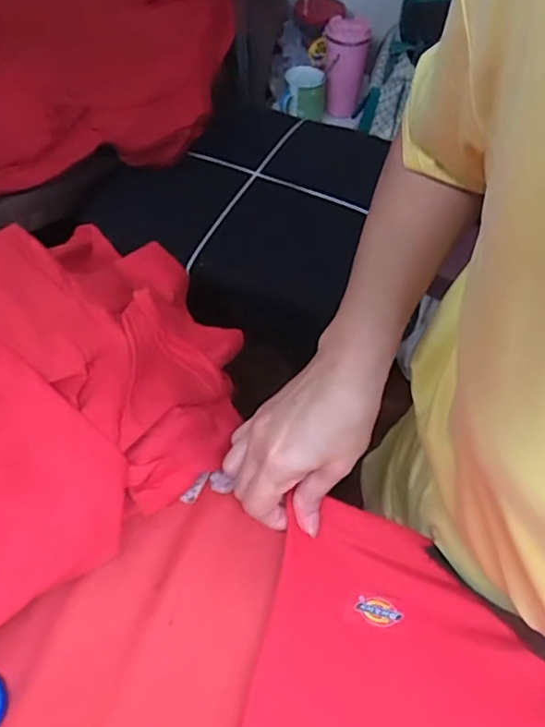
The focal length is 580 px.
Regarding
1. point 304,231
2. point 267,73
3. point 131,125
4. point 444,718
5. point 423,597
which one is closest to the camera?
point 444,718

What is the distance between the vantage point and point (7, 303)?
1.300ft

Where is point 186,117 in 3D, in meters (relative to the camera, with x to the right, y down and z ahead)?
(-0.128, -0.366, 0.863)

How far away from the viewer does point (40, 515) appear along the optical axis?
350 millimetres

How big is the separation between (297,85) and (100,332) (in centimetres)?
83.6

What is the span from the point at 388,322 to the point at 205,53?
0.69 m

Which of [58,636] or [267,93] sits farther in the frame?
[267,93]

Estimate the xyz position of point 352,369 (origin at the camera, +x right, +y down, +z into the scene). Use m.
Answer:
(0.050, 0.004, 0.362)

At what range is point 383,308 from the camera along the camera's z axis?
14.54 inches

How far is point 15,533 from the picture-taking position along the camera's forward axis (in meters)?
0.34

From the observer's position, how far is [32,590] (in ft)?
1.10

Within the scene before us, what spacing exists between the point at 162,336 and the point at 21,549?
0.575 feet

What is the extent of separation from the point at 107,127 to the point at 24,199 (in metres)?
0.16

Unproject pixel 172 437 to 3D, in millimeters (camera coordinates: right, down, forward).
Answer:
(-70, 52, 411)

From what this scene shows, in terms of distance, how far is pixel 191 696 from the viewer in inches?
13.02

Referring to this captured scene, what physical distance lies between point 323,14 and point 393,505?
1.06 metres

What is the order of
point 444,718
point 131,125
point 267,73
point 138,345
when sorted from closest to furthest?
point 444,718 → point 138,345 → point 131,125 → point 267,73

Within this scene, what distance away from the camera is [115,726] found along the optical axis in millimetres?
320

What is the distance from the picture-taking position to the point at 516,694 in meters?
0.32

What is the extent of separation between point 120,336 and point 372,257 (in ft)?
0.62

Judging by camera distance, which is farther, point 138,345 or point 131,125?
point 131,125

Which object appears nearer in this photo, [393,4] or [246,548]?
[246,548]

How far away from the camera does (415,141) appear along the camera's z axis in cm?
35.8
